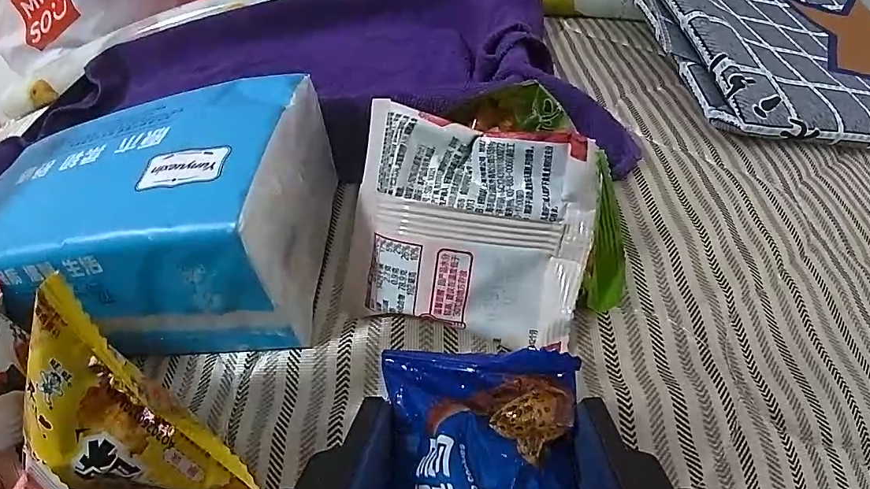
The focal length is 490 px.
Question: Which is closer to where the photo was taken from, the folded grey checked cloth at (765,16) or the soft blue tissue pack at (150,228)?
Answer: the soft blue tissue pack

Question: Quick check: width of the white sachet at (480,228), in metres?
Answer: about 0.067 m

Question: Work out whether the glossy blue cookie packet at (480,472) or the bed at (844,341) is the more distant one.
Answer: the bed

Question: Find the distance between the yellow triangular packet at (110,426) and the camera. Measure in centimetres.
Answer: about 8.1 cm

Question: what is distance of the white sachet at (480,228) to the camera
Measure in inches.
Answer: about 5.1 in

